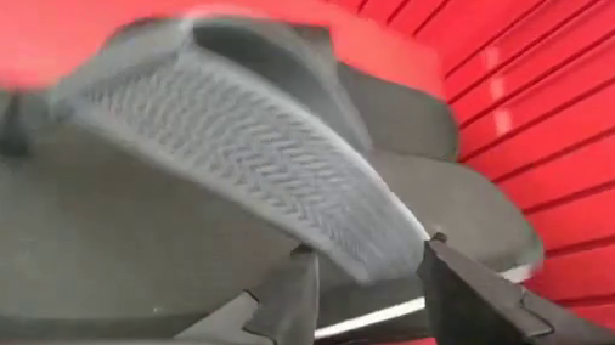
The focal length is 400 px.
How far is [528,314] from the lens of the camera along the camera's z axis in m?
0.061

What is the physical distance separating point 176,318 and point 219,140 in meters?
0.085

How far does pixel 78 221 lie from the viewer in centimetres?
15.3

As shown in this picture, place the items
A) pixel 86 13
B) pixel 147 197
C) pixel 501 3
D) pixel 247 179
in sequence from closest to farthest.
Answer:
pixel 247 179
pixel 147 197
pixel 86 13
pixel 501 3

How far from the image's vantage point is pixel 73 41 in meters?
0.234

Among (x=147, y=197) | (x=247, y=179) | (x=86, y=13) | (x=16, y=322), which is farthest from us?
(x=86, y=13)

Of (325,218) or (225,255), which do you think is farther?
(225,255)

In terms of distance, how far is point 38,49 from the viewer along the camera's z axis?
224mm

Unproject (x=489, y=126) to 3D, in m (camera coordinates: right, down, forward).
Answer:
(0.149, -0.037, 0.313)

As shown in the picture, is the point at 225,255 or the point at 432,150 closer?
the point at 225,255

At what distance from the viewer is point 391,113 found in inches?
11.76

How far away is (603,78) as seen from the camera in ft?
0.785

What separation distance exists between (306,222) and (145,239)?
83 mm

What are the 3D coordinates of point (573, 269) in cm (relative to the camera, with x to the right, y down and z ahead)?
(16.4, 6.0, 22.9)

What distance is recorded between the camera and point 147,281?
151mm

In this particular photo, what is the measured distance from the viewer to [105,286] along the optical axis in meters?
0.145

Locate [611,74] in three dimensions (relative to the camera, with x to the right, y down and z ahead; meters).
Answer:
(0.190, -0.061, 0.234)

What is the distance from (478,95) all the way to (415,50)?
78 millimetres

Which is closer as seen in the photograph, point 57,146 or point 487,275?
point 487,275

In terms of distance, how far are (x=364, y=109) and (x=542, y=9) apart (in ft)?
0.518

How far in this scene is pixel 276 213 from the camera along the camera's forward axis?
10.6 centimetres

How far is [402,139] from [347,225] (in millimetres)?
199
